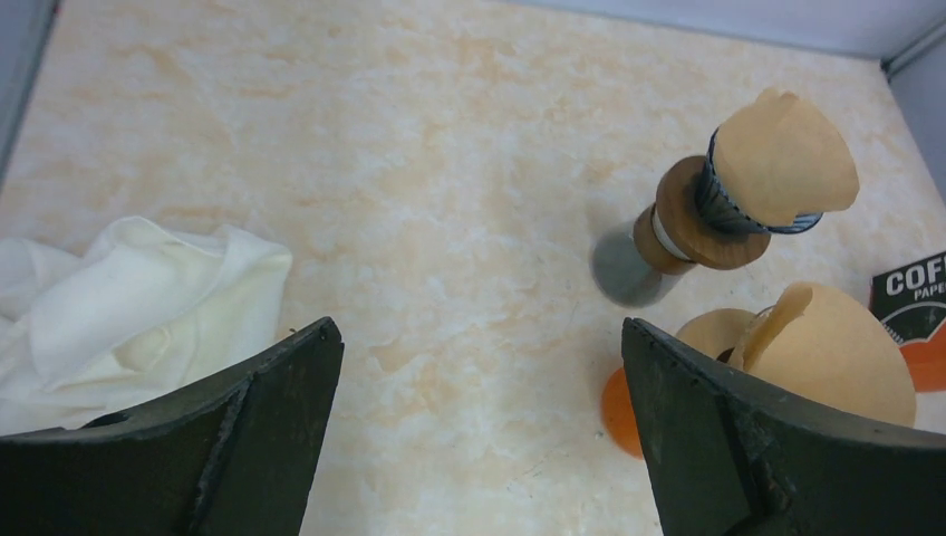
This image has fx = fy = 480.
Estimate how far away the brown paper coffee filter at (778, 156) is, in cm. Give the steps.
True span ≈ 8.4 cm
Endpoints: (743, 108), (819, 211)
Span in the image = sqrt((819 - 743)^2 + (211 - 108)^2) = 128 px
Distance from the camera = focal length * true span / span in the image = 480 * 8.4 / 128 = 31.5 cm
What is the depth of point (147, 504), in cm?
6.3
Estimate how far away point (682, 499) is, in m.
0.10
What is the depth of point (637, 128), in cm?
59.7
